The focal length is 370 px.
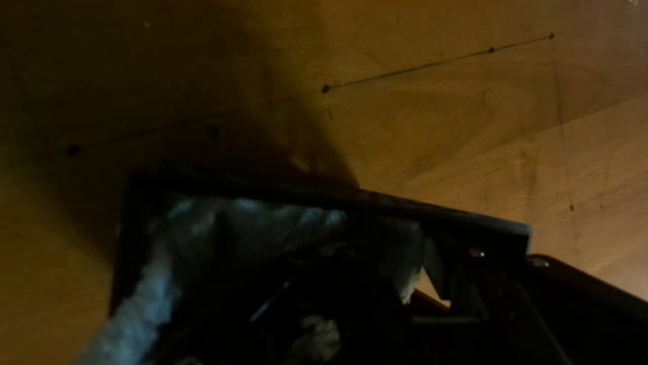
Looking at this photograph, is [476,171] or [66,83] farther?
[476,171]

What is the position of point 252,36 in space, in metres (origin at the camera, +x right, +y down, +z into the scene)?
(-0.043, -0.088, 0.221)

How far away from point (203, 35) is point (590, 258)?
39.8cm

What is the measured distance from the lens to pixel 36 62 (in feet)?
0.602

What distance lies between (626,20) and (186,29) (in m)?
0.395

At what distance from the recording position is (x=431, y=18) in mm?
267

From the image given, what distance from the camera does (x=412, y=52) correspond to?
26.4 centimetres

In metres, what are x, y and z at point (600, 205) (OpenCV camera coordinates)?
(0.269, 0.020, 0.365)

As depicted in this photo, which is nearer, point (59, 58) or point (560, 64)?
point (59, 58)

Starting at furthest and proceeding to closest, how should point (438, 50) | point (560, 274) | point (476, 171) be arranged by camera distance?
point (476, 171), point (438, 50), point (560, 274)

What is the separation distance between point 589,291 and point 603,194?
0.329 metres

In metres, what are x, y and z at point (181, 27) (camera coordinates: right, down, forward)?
(-0.080, -0.087, 0.206)

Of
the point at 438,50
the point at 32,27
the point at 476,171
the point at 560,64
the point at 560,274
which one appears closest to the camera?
the point at 560,274

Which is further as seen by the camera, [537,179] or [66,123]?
[537,179]

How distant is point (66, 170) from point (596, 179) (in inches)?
16.90

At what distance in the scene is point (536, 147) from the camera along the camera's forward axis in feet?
1.057

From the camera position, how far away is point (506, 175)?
312mm

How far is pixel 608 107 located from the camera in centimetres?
35.5

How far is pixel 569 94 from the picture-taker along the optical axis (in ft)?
1.088

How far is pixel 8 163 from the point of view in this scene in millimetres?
183

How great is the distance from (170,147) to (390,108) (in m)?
0.146

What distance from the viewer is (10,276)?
18.8 centimetres

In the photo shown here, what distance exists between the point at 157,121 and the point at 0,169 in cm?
7.6
